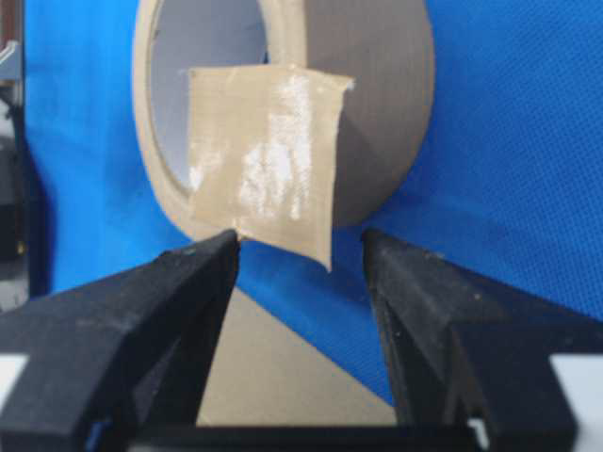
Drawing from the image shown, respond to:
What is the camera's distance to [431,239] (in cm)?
15.9

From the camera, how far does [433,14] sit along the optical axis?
0.502 ft

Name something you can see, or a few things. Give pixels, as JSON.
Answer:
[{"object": "glossy tape", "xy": [265, 160]}]

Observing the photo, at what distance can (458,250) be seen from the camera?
152 mm
